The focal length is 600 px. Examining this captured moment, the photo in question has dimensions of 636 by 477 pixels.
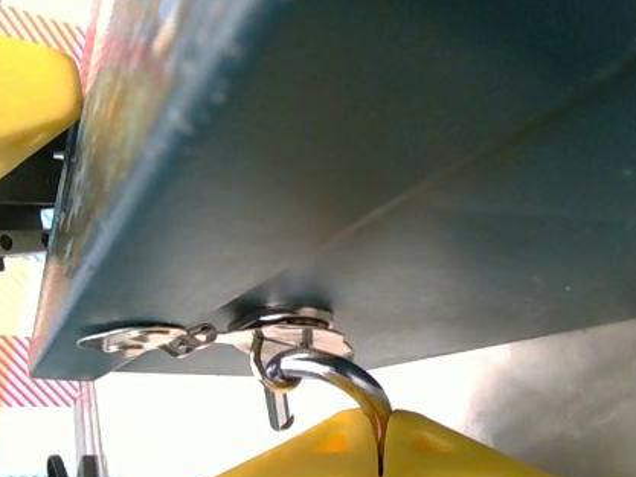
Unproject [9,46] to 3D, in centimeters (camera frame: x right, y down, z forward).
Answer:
(-6.3, -3.9, 12.7)

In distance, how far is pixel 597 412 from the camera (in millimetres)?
89

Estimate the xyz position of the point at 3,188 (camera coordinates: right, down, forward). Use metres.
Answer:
(-0.108, -0.018, 0.216)

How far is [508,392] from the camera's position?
106mm

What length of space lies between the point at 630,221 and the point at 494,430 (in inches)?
2.77

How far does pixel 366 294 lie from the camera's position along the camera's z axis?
0.240 ft

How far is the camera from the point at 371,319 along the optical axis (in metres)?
0.087

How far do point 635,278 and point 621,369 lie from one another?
0.028m

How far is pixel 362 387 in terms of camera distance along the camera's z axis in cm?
8.6

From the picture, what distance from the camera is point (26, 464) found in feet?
2.431

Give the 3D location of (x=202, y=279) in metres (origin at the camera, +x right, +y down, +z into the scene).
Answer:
(-0.012, 0.004, 0.063)

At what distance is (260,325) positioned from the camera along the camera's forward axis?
84mm

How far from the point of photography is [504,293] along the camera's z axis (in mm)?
72

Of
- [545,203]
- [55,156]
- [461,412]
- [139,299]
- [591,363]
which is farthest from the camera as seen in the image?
[55,156]

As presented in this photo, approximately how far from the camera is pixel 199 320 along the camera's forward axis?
0.080 m

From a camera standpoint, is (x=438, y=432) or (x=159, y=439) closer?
(x=438, y=432)

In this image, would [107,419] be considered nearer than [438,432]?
No

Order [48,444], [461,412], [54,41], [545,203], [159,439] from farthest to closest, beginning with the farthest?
[48,444] → [54,41] → [159,439] → [461,412] → [545,203]

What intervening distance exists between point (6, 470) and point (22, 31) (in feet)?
1.628

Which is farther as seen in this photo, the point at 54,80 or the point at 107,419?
the point at 107,419

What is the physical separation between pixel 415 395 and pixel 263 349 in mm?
55

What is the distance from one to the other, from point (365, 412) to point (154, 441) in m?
0.290

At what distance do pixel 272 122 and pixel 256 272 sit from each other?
29mm
